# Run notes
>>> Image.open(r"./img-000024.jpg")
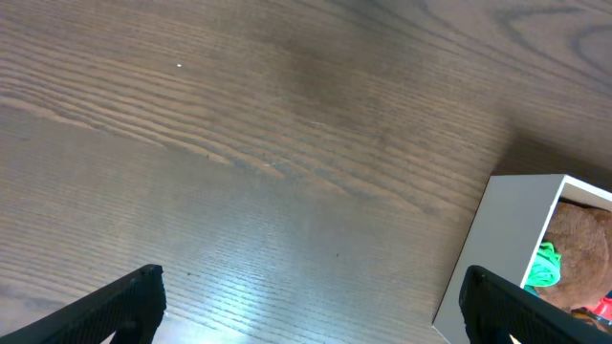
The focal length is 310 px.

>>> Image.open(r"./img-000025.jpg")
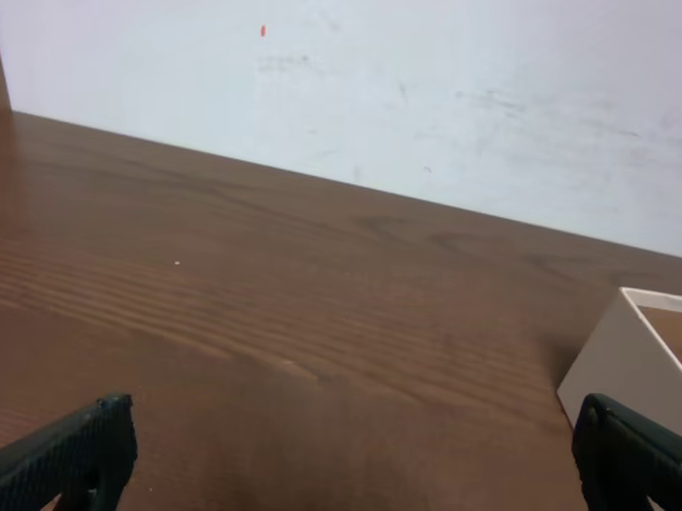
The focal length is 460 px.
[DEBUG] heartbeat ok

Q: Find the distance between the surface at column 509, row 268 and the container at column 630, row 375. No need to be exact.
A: 24 cm
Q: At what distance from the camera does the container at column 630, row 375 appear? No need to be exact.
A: 27 cm
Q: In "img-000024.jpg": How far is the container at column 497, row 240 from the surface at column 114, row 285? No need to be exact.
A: 33 cm
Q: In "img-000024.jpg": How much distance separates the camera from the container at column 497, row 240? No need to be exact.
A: 31 cm
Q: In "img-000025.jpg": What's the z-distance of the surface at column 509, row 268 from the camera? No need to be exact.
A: 50 cm
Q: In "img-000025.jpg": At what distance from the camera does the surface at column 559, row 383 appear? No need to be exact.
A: 36 cm
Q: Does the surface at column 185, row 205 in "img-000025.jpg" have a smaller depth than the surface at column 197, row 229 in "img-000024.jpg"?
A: no
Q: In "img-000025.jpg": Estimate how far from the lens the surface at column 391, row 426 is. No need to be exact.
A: 30 cm
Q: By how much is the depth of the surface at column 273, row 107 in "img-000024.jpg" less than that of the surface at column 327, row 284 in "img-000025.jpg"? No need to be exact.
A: 7 cm
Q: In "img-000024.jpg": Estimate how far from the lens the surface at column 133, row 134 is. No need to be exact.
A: 34 cm
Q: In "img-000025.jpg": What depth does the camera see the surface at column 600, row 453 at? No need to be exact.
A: 9 cm
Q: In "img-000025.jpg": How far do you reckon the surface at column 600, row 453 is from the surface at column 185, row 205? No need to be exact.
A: 48 cm
